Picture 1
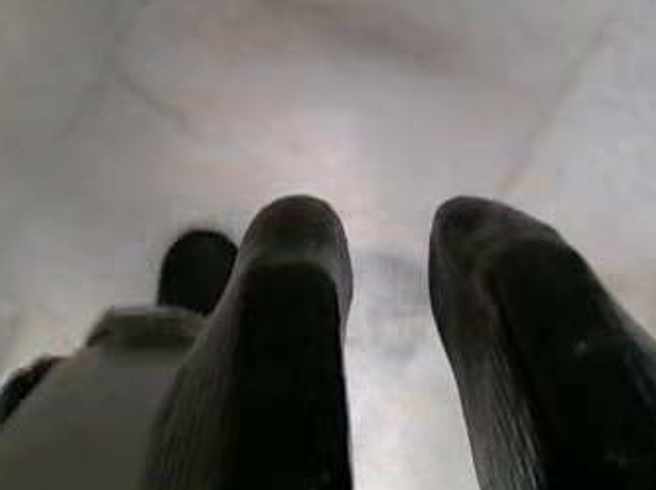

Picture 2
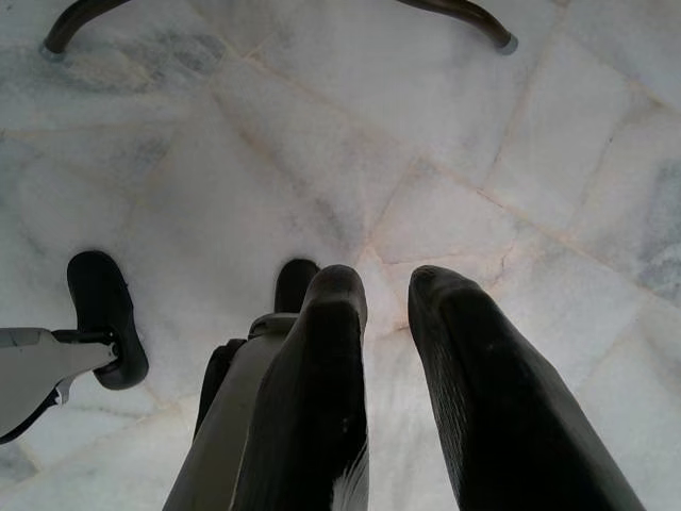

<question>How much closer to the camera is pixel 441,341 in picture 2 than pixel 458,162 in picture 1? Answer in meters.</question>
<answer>0.595 m</answer>
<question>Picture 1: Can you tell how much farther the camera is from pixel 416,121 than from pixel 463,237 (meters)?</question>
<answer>0.575 m</answer>
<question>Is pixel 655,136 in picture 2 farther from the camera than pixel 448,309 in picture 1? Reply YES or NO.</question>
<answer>YES</answer>
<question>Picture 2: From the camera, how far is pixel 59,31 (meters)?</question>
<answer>0.574 m</answer>
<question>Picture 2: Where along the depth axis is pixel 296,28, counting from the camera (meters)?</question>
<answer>0.619 m</answer>
